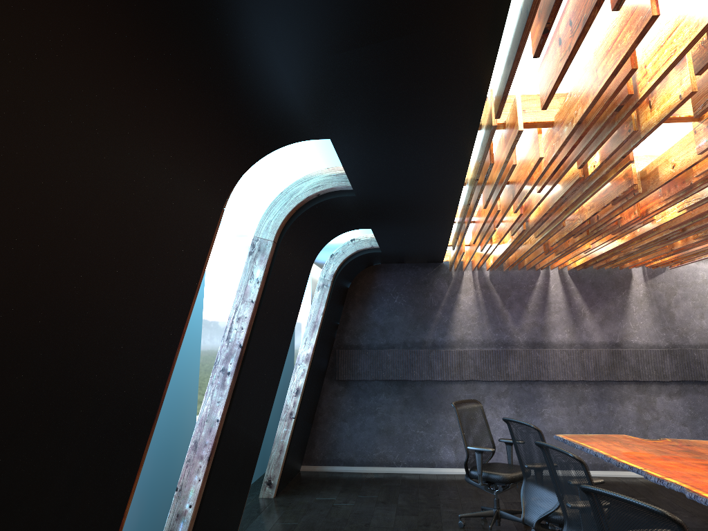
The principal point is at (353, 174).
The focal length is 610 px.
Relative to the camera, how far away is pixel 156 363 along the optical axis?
320cm

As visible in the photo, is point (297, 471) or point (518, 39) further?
point (297, 471)

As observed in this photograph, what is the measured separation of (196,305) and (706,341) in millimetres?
7393

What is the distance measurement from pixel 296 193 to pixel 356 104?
2.02m

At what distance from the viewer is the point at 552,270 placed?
9.43 meters

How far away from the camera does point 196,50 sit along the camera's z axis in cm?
243

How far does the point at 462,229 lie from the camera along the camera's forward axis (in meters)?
6.42

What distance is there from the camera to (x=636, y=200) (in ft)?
15.7

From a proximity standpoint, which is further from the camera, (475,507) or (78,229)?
(475,507)

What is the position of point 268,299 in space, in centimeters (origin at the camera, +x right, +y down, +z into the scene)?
(-72, 105, 510)

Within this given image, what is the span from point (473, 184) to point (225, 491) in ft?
11.0

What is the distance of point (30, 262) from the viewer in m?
2.04

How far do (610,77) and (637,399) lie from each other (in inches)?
311

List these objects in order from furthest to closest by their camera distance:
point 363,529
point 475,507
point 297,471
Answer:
point 297,471 → point 475,507 → point 363,529

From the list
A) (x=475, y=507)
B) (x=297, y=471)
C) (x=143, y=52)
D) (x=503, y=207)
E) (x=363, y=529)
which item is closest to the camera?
(x=143, y=52)

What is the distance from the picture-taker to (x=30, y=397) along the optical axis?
7.24 ft

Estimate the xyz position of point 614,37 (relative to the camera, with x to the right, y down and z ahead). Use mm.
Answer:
(1049, -551, 2443)

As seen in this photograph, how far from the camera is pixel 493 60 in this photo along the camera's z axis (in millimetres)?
2662

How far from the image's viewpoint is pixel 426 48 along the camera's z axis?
2.55m

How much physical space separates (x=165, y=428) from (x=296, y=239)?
6.95 ft

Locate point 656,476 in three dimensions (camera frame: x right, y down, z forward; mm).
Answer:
(2403, 2395, 4816)

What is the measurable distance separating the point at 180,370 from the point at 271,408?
3.27ft

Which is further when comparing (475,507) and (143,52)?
(475,507)
